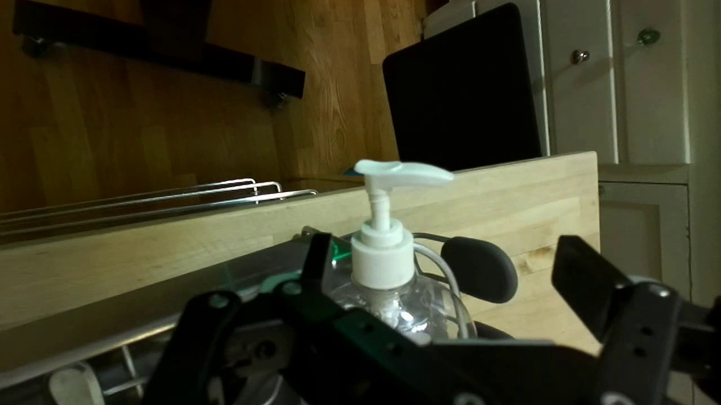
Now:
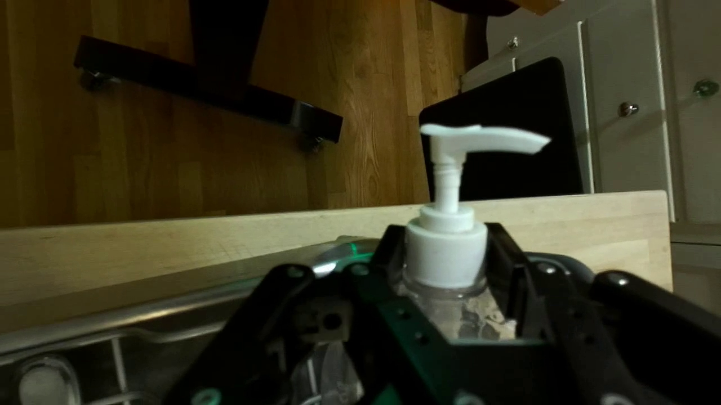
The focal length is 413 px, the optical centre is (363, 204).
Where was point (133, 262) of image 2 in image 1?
[123, 265]
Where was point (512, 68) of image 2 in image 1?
[473, 13]
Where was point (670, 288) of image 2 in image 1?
[596, 238]
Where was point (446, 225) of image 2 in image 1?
[381, 242]
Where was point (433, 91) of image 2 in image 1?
[395, 38]
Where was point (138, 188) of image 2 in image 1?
[102, 157]
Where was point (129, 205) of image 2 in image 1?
[96, 174]
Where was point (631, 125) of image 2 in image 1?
[582, 72]
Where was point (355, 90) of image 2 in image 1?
[316, 40]
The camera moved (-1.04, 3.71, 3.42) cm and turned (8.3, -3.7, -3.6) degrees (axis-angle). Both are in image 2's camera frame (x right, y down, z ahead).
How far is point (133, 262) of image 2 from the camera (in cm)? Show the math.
Match in image 1: (123, 265)
Lens distortion: small
With the camera's turn undone = (123, 265) rotated by (-8.3, 3.7, 3.6) degrees = (146, 310)
Shift in y = 310 - 262 = 48 px
Pixels from centre = 310 - 204 = 106 px
Depth = (focal length * move down - pixels from centre * move ahead) / shift = (413 * 3.71 - 106 * 3.42) / 48 = (1532.23 - 362.52) / 48 = 1169.71 / 48 = 24.4 cm
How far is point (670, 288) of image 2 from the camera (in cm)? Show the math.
Match in image 1: (596, 238)
Lens distortion: small
With the camera's turn undone = (596, 238) rotated by (-8.3, 3.7, 3.6) degrees = (635, 319)
Shift in x = 635 - 670 = -35 px
Pixels from centre = 635 - 363 = 272 px
Depth = (focal length * move right - pixels from centre * move ahead) / shift = (413 * (-1.04) - 272 * 3.42) / (-35) = (-429.52 - 930.24) / (-35) = -1359.76 / (-35) = 38.9 cm
